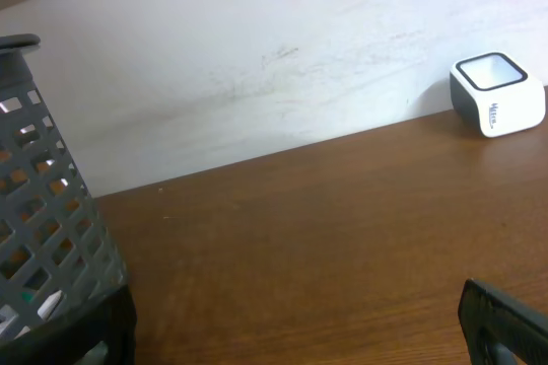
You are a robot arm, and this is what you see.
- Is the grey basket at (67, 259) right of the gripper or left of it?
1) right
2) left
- 2) left
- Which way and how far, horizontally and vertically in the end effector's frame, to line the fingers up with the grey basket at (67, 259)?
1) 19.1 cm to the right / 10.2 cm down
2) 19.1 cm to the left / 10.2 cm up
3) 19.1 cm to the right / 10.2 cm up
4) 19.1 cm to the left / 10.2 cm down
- 4) 19.1 cm to the left / 10.2 cm down
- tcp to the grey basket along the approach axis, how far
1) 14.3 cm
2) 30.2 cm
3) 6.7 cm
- 1) 14.3 cm
